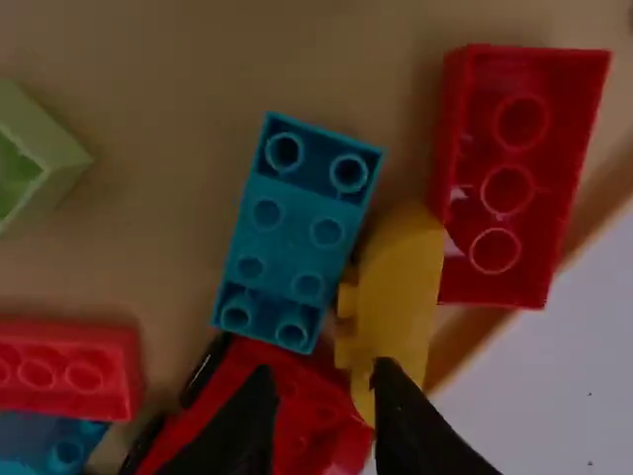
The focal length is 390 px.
[INFO] measured depth of pixel column 317, row 16: 10.2 cm.
[INFO] line length pixel column 41, row 142 to pixel column 595, row 30: 15.0 cm.
[INFO] pixel column 41, row 142 depth (from camera): 10.1 cm.
[INFO] pixel column 595, row 30 distance from viewpoint: 10.2 cm.
